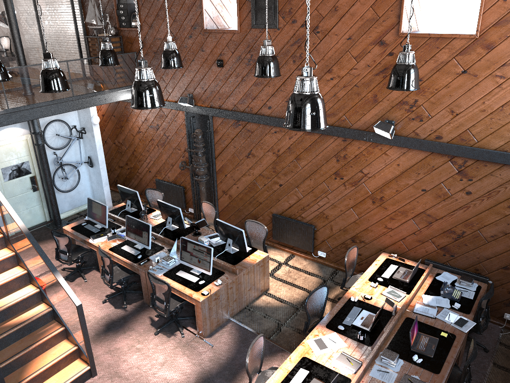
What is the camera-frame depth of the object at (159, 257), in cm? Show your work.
Edge pixels: (151, 260), (166, 253)
Physical size parallel to the image plane ≈ 29.6 cm
Apparent size = √((166 - 151)² + (260 - 253)²) = 17 px
Focal length ≈ 440 px
Distance = focal length · physical size / apparent size = 440 · 29.6 / 17 = 766.1 cm
